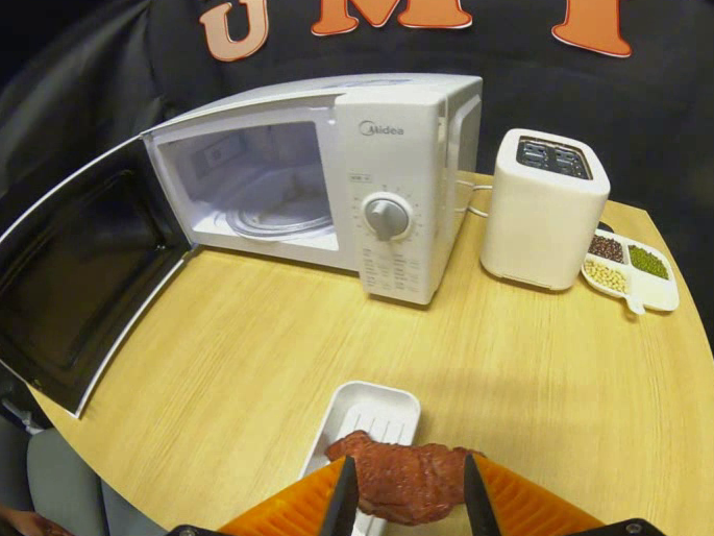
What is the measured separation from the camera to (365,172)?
0.266 m

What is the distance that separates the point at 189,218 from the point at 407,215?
0.380 meters

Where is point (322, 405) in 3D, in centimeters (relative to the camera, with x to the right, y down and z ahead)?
(-3.6, 14.7, 29.9)

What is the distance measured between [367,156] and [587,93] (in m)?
0.541

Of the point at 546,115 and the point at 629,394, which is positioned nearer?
the point at 629,394

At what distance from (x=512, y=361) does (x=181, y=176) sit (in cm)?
52.0

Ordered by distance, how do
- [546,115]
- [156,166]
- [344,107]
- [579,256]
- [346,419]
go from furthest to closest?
[546,115], [156,166], [579,256], [346,419], [344,107]

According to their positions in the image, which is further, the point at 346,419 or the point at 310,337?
the point at 310,337

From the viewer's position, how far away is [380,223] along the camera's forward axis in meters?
0.290

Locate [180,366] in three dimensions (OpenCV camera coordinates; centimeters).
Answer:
(-21.9, 12.5, 36.1)

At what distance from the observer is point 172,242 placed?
0.503 m

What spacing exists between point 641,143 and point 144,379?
0.934 metres

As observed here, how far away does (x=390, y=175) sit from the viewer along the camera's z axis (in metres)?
0.259

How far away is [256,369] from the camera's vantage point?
1.130 feet

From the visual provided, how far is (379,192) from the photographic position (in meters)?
0.275

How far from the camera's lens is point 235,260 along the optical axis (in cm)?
49.1

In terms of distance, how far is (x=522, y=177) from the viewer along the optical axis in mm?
295

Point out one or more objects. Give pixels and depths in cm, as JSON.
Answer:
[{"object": "worktop", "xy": [519, 373], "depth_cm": 29.4}, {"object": "white tray", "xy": [374, 416], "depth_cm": 27.5}]
